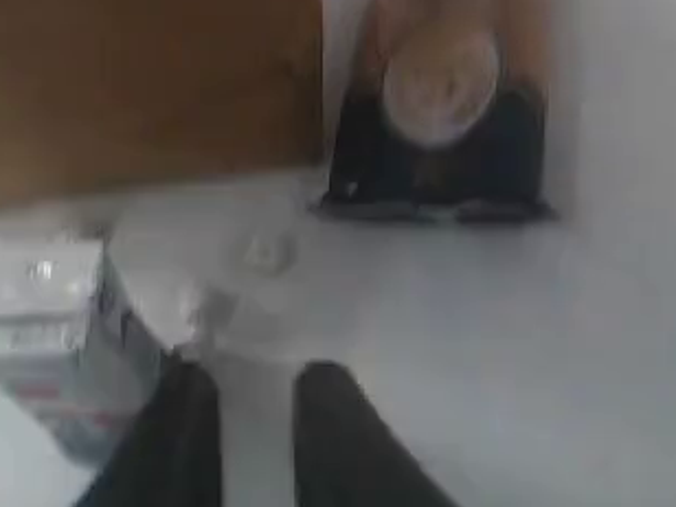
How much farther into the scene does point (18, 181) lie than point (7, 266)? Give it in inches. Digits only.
4.7
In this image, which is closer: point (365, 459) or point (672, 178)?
point (365, 459)
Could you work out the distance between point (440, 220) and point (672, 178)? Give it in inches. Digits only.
3.8
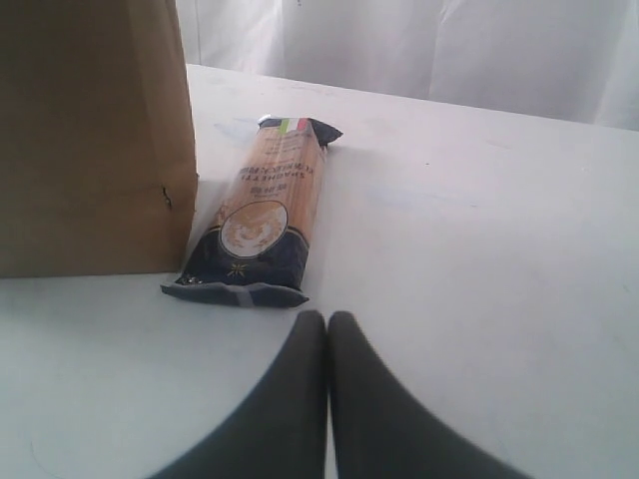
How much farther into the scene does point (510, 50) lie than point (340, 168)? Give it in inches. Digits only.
6.7
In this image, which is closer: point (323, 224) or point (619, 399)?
point (619, 399)
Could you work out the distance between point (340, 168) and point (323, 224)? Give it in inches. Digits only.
4.2
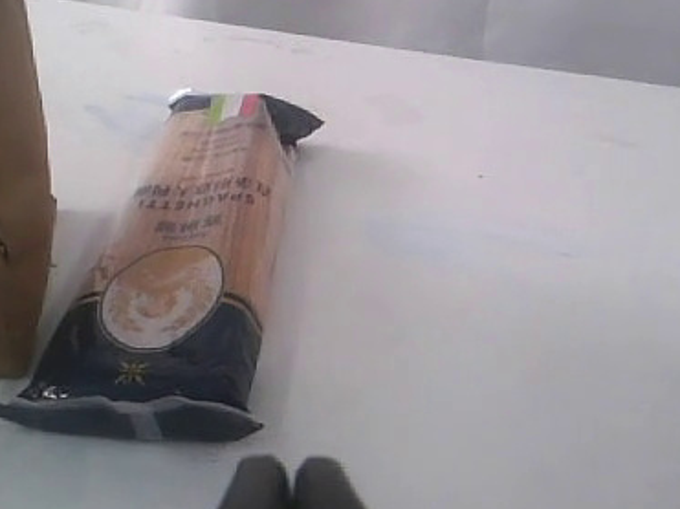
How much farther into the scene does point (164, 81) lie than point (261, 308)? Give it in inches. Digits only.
9.5
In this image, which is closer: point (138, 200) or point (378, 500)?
point (378, 500)
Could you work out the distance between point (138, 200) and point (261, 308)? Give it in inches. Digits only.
3.9
